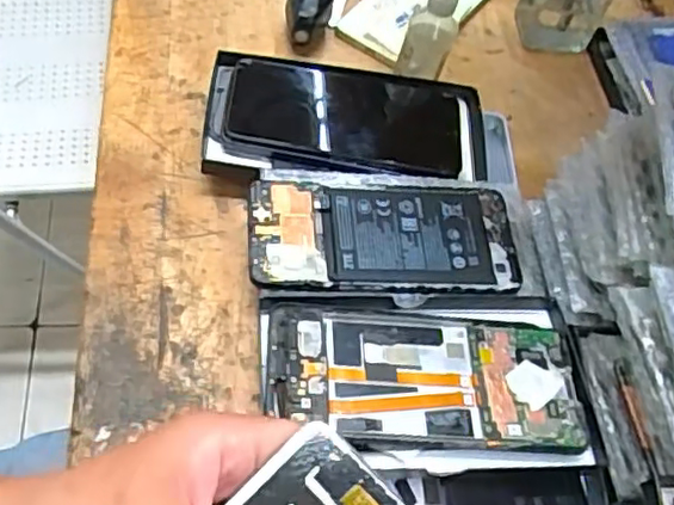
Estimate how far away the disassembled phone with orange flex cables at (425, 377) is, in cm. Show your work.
Edge pixels: (262, 369), (576, 397)
Actual size across the view ≈ 17.1 cm
Apparent size = √((576 - 262)² + (397 - 369)²) = 315 px
Focal length ≈ 730 px
Depth = focal length · actual size / apparent size = 730 · 17.1 / 315 = 39.6 cm
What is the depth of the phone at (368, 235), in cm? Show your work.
Edge pixels: (247, 231), (515, 241)
Actual size across the view ≈ 16.4 cm
Apparent size = √((515 - 247)² + (241 - 231)²) = 268 px
Depth = focal length · actual size / apparent size = 730 · 16.4 / 268 = 44.7 cm
